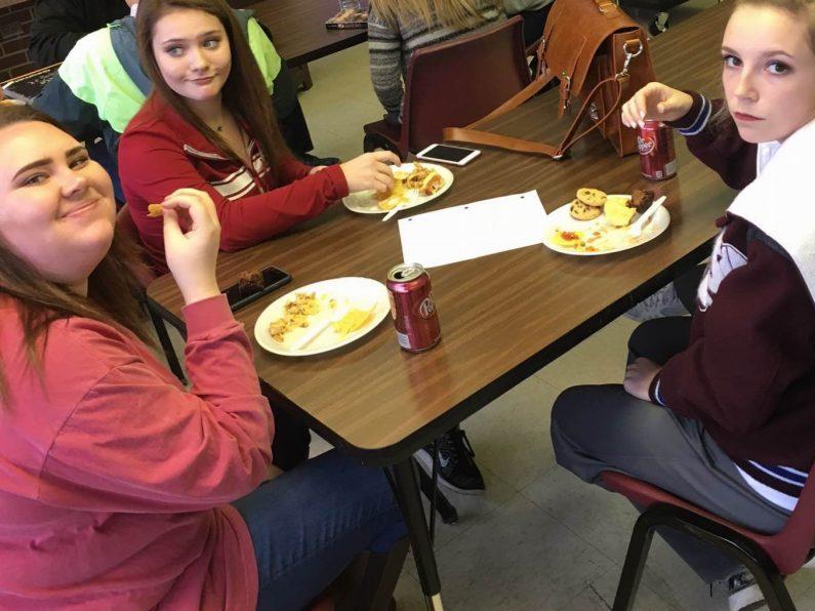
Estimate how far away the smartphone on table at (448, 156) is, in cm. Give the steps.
Endpoints: (420, 151), (475, 159)
True span ≈ 12.2 cm
Span in pixels = √((475 - 420)² + (159 - 151)²) = 56 px
Focal length ≈ 950 px
Distance from the camera = focal length · true span / span in pixels = 950 · 12.2 / 56 = 207.0 cm
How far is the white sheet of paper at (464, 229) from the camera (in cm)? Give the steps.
Endpoints: (401, 247), (548, 215)
True span ≈ 27.9 cm
Span in pixels = √((548 - 401)² + (247 - 215)²) = 150 px
Distance from the camera = focal length · true span / span in pixels = 950 · 27.9 / 150 = 176.7 cm
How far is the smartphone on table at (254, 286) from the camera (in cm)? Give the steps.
Endpoints: (229, 303), (287, 272)
True span ≈ 11.9 cm
Span in pixels = √((287 - 229)² + (303 - 272)²) = 66 px
Distance from the camera = focal length · true span / span in pixels = 950 · 11.9 / 66 = 171.3 cm
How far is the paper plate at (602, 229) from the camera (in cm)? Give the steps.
Endpoints: (542, 240), (669, 211)
True span ≈ 22.4 cm
Span in pixels = √((669 - 542)² + (240 - 211)²) = 130 px
Distance from the camera = focal length · true span / span in pixels = 950 · 22.4 / 130 = 163.7 cm
